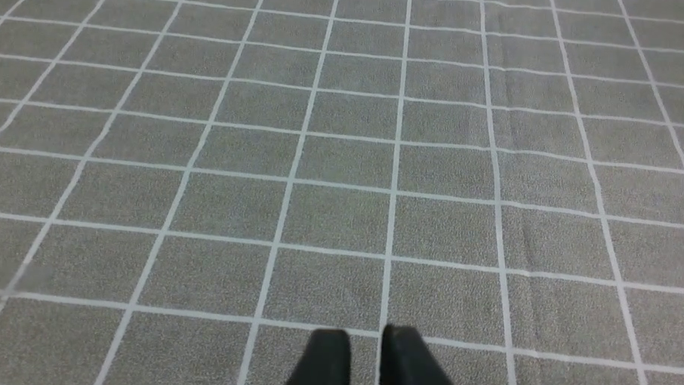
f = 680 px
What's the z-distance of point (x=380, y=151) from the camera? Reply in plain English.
The camera sees point (x=380, y=151) at a depth of 34.1 cm.
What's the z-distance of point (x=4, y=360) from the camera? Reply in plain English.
The camera sees point (x=4, y=360) at a depth of 24.4 cm.
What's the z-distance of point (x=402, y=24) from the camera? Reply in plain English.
The camera sees point (x=402, y=24) at a depth of 43.5 cm.
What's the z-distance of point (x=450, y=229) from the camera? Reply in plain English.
The camera sees point (x=450, y=229) at a depth of 30.4 cm.
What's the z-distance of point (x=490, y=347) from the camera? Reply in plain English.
The camera sees point (x=490, y=347) at a depth of 25.9 cm.
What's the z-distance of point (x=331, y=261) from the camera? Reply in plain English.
The camera sees point (x=331, y=261) at a depth of 28.6 cm.
